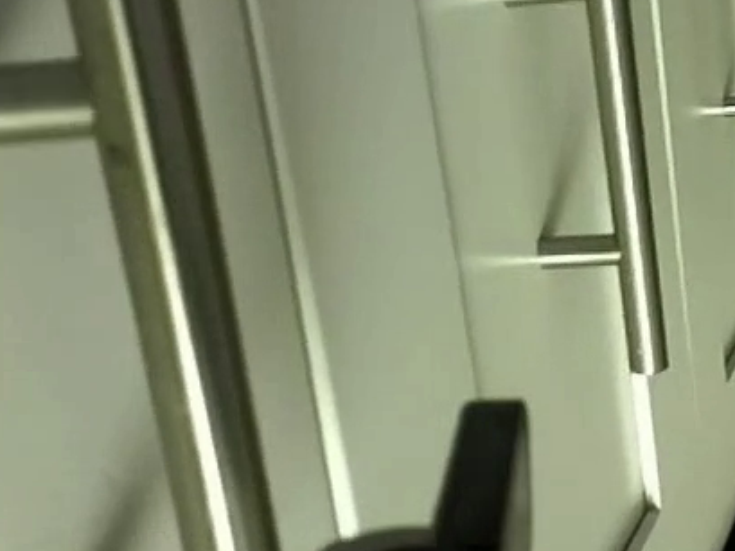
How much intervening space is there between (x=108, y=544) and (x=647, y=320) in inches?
8.58

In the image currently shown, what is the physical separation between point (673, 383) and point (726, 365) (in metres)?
0.11

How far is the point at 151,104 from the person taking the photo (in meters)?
0.16

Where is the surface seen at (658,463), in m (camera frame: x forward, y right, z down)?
(0.480, 0.108, 0.071)

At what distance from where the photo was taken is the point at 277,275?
9.77 inches

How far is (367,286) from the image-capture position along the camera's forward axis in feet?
0.92

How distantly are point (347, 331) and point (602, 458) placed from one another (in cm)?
18.8

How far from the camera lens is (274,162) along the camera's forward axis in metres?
0.25

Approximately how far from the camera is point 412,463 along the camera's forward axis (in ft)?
0.97

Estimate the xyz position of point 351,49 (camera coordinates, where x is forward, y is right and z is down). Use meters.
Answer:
(0.282, -0.002, -0.047)

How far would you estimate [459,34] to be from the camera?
342 mm

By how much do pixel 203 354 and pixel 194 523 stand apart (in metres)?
0.02

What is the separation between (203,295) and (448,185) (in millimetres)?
172

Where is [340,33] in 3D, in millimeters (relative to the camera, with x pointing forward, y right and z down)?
(277, -4, -49)

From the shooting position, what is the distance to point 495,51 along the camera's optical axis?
36.4 cm

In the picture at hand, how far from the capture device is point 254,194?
242 millimetres

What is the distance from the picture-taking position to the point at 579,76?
0.43 meters
